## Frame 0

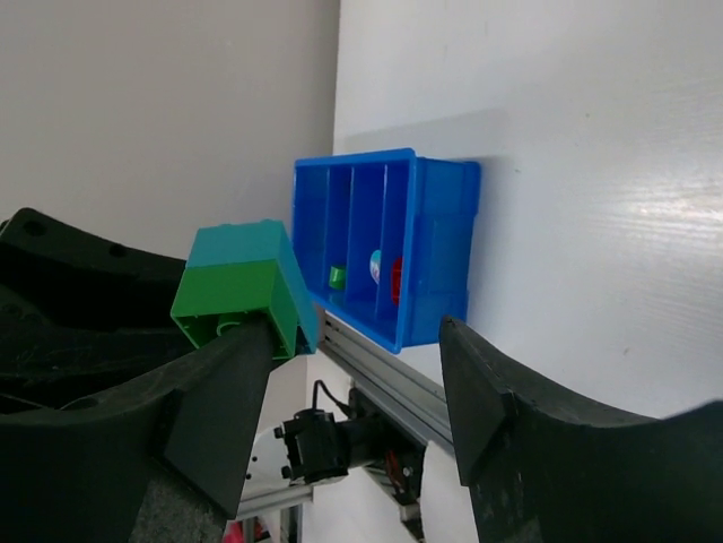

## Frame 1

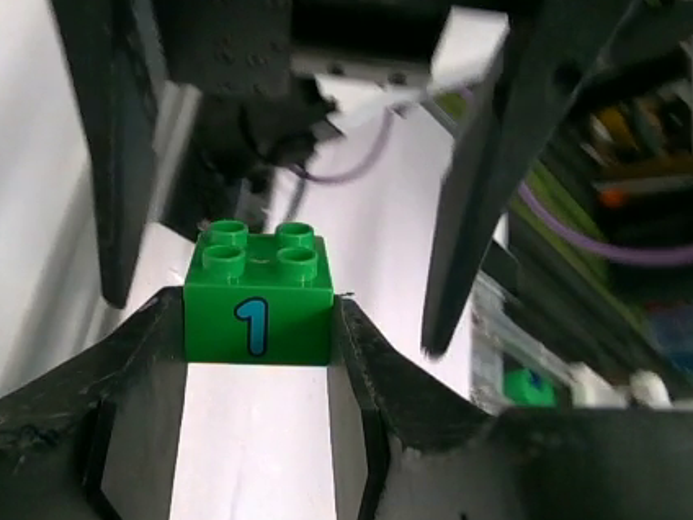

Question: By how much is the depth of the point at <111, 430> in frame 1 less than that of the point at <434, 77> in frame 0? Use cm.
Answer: 43.1 cm.

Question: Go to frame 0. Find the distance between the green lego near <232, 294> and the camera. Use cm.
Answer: Approx. 13.8 cm.

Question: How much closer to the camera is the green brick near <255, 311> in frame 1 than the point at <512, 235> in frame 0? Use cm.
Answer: 27.0 cm.

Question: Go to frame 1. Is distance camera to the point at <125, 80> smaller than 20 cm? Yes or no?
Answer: Yes.

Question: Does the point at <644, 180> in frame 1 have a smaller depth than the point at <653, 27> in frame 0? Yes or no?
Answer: No.

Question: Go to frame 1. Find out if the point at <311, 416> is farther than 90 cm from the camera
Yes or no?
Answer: No.

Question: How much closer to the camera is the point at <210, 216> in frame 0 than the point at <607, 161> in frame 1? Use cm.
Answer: 372.1 cm.

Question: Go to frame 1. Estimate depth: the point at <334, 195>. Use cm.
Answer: Approx. 72.8 cm.

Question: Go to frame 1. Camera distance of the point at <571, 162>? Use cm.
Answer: Approx. 418.7 cm.

